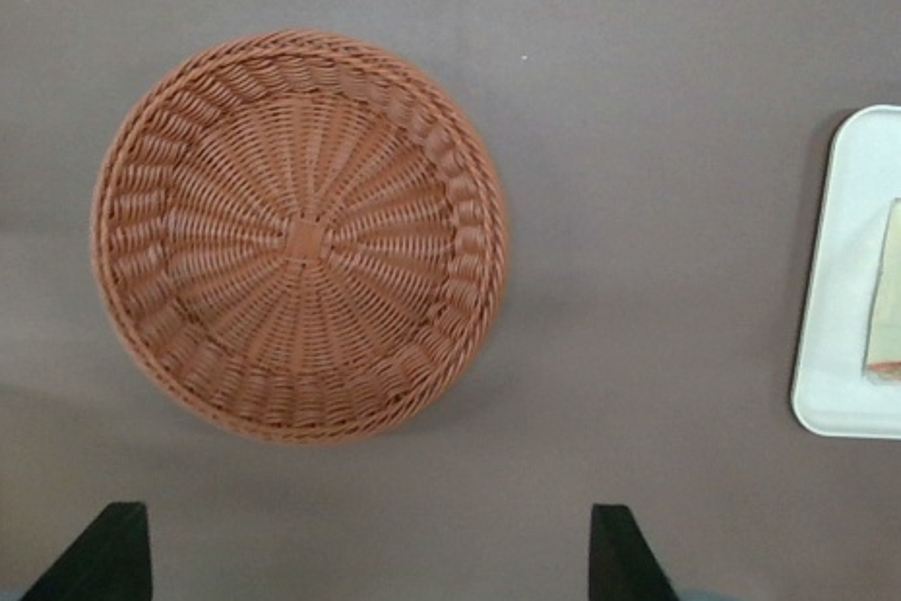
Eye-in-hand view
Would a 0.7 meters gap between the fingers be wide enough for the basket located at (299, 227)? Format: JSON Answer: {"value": true}
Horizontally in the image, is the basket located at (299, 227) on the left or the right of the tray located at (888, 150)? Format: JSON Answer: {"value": "left"}
